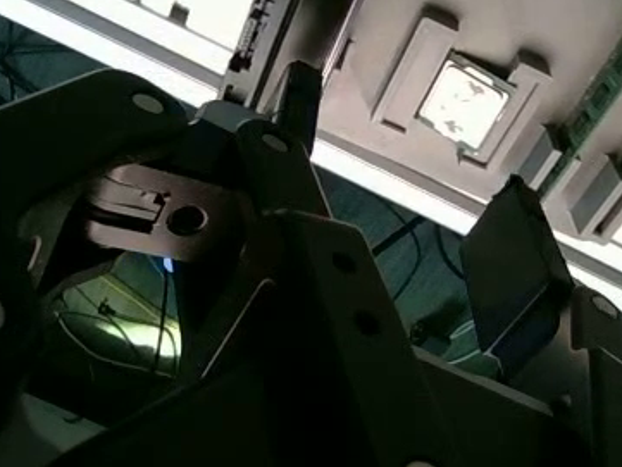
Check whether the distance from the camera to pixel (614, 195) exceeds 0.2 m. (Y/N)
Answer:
Y
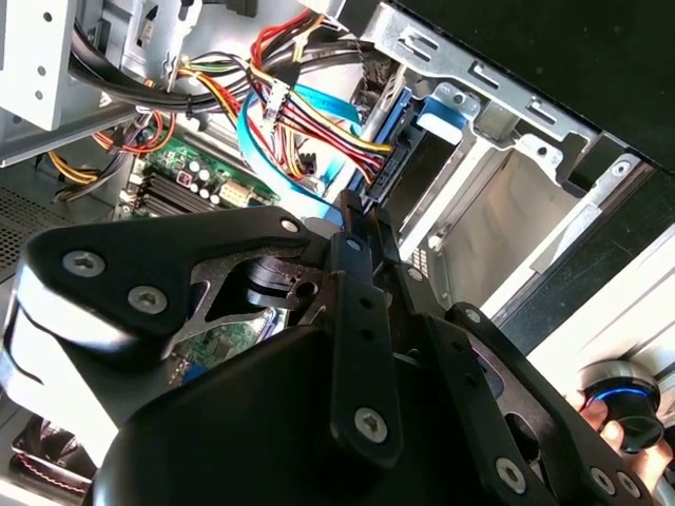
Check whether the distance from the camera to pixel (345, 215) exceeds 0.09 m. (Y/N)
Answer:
Y
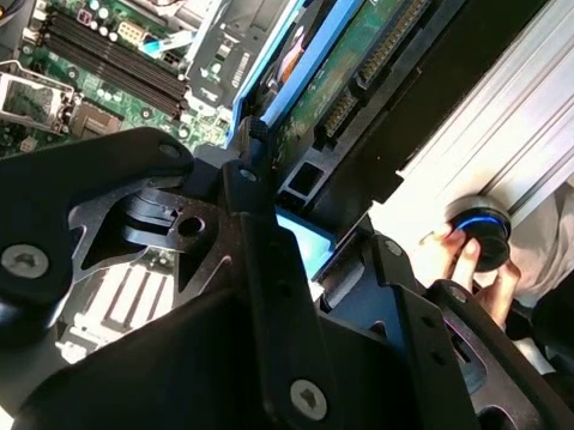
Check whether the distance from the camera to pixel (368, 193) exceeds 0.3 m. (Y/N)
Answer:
N
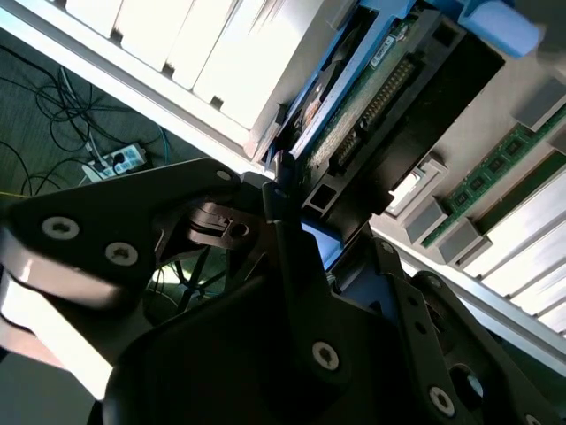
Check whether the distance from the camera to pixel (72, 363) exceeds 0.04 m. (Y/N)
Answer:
Y
